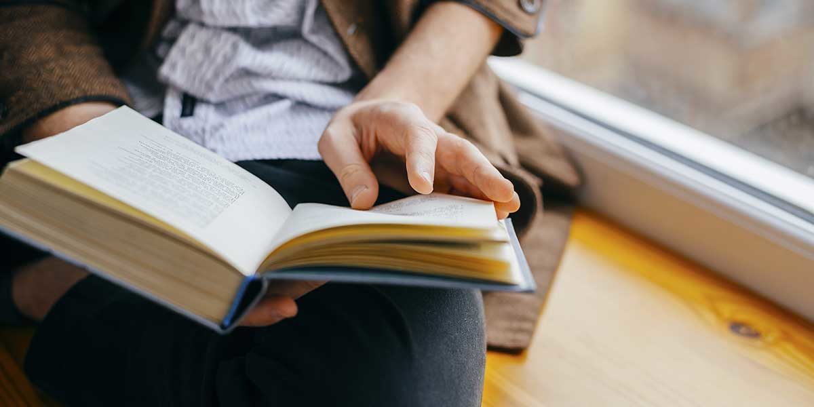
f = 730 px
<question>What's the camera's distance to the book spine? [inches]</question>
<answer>~16 inches</answer>
